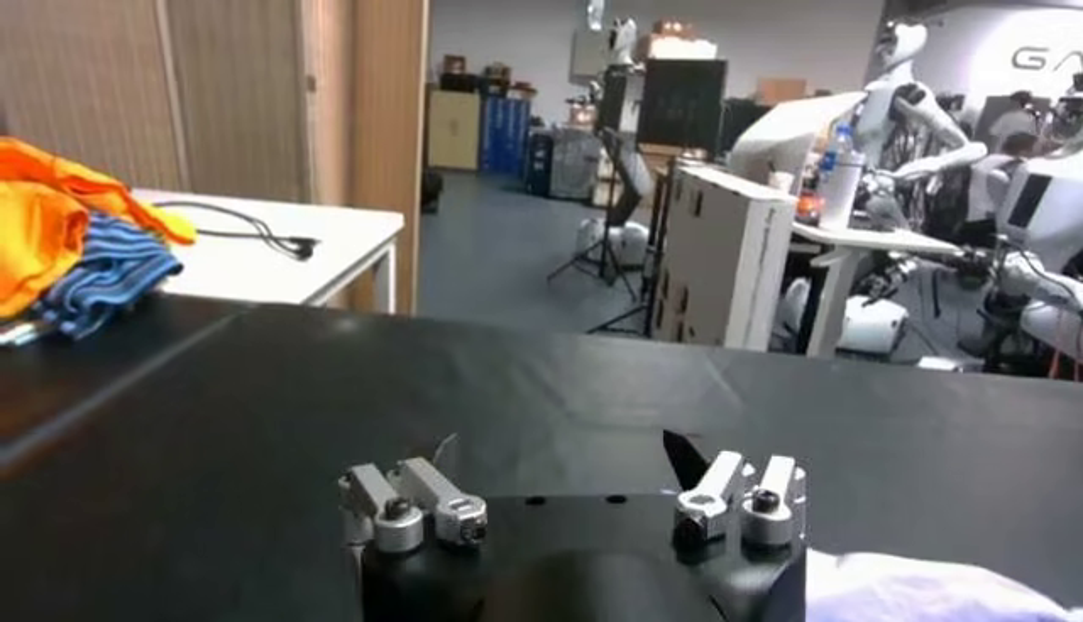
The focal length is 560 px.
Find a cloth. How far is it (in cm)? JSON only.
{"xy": [126, 264], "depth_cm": 56.9}
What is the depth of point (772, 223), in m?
1.261
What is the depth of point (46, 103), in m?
1.774
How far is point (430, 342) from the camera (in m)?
0.581
